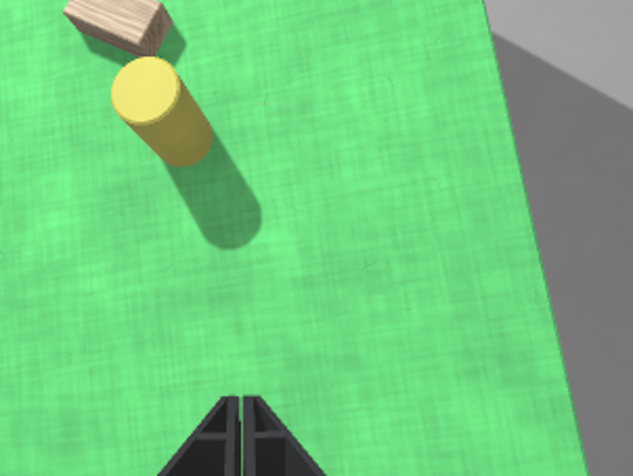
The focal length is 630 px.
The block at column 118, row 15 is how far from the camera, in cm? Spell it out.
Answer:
Thirty-eight centimetres
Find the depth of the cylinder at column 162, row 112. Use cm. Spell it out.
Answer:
Thirty-two centimetres
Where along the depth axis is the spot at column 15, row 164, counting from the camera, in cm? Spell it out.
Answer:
Forty centimetres
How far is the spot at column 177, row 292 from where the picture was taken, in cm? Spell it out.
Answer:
Thirty-seven centimetres
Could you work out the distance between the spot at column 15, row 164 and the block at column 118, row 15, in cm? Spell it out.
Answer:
Twelve centimetres
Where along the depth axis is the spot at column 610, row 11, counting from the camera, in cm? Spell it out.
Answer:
One hundred seven centimetres
